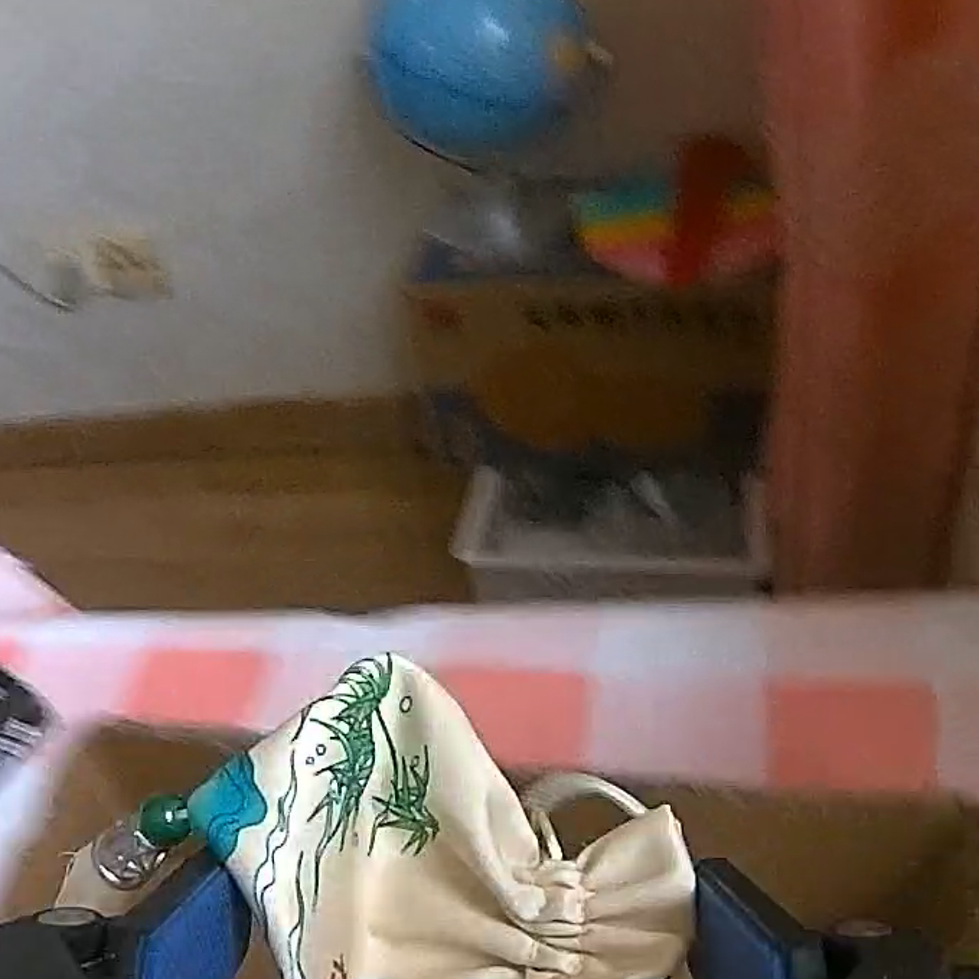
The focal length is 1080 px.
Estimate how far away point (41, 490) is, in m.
1.42
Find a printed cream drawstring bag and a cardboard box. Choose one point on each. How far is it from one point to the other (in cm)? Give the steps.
Printed cream drawstring bag: pixel (437, 940), depth ≈ 13.1 cm
Cardboard box: pixel (558, 361), depth ≈ 94.2 cm
Offset in the image plane ≈ 28.8 cm
Depth offset = 94.2 - 13.1 = 81.1 cm
Straight-line distance = sqrt(offset in the image plane^2 + depth offset^2) = sqrt(28.8^2 + 81.1^2) = 86.1 cm
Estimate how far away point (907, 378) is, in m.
0.70
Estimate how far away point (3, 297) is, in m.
1.25
